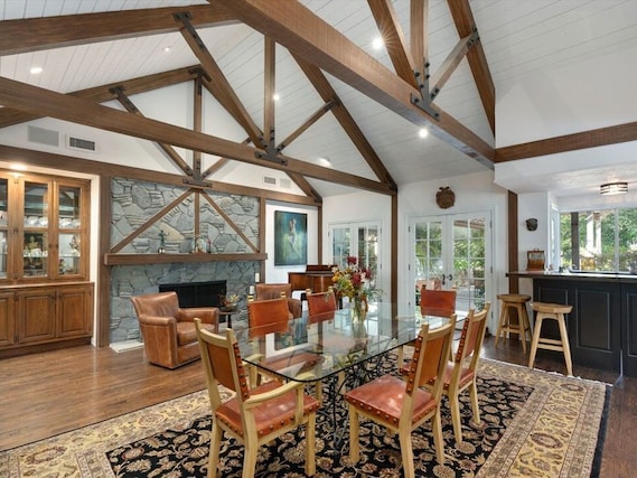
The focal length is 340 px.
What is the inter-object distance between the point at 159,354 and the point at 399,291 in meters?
4.43

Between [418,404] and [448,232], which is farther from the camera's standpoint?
[448,232]

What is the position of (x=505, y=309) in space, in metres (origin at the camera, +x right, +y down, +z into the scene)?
(2.68, 1.01, 4.71)

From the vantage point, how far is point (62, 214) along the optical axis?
17.5 feet

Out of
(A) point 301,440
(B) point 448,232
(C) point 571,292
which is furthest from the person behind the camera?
(B) point 448,232

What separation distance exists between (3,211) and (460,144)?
20.0 ft

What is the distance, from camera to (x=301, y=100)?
6100mm

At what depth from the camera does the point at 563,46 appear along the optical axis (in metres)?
3.71

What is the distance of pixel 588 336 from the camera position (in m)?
3.89

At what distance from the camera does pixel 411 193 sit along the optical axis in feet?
22.1

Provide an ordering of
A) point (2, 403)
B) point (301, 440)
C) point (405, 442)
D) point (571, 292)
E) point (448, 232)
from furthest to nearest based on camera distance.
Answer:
point (448, 232) > point (571, 292) > point (2, 403) > point (301, 440) > point (405, 442)

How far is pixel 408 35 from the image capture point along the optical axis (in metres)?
4.34

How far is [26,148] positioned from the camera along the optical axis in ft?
15.3

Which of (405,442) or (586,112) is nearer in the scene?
(405,442)

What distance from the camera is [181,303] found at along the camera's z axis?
603 cm

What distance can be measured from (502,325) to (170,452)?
4367 millimetres

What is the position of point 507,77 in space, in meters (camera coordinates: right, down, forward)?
(2.45, -2.09, 4.26)

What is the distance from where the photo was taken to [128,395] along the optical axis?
340 centimetres

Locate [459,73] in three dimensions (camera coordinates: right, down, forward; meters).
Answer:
(1.89, -2.21, 4.43)

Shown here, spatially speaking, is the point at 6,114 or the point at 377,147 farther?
the point at 377,147

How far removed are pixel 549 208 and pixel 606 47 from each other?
2.21 m

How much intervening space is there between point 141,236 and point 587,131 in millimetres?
6335

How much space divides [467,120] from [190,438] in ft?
16.9
